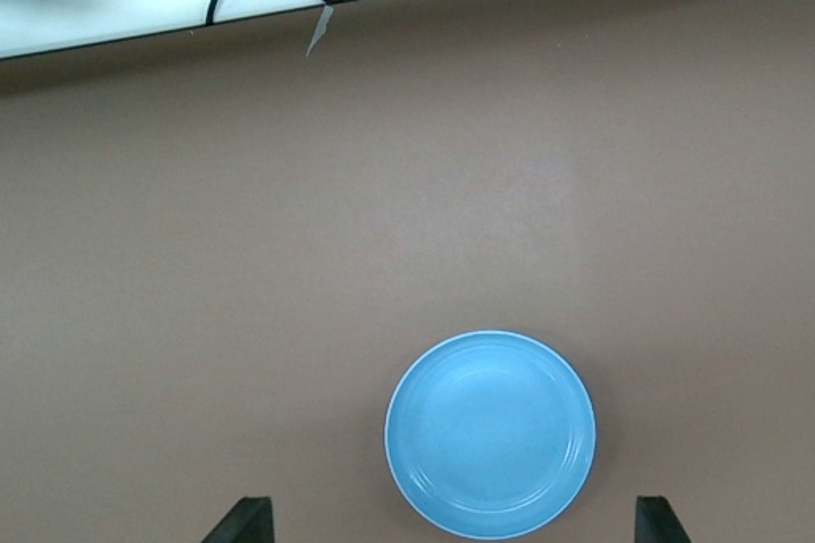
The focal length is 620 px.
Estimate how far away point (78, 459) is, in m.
0.593
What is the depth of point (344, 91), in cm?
60.1
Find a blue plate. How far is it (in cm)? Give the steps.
Location: (488, 425)
Edge pixels: (385, 435), (594, 435)
Size in pixels = 594 - 385 = 209 px
True size: about 19.8 cm
Depth = focal length * true size / size in pixels = 620 * 19.8 / 209 = 58.7 cm
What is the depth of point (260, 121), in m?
0.600
